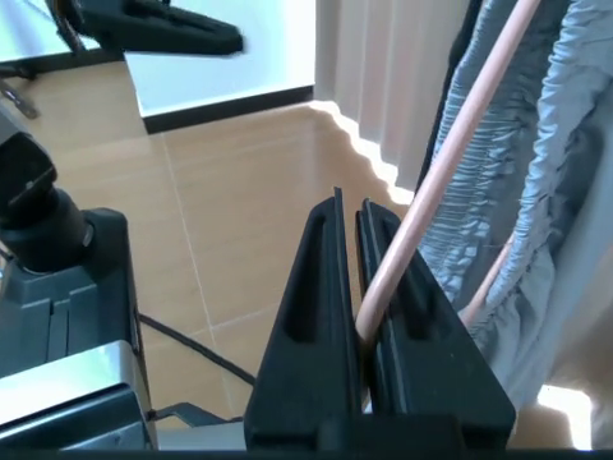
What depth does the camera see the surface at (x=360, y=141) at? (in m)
Around 1.62 m.
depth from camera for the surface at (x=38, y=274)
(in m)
Around 0.50 m.
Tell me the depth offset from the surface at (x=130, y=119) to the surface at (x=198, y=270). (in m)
Around -0.64 m.
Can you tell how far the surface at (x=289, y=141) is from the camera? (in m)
Around 1.84 m.
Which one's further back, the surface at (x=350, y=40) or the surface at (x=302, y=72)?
The surface at (x=302, y=72).
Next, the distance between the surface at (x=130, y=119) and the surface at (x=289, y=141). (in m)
Around 0.82 m.
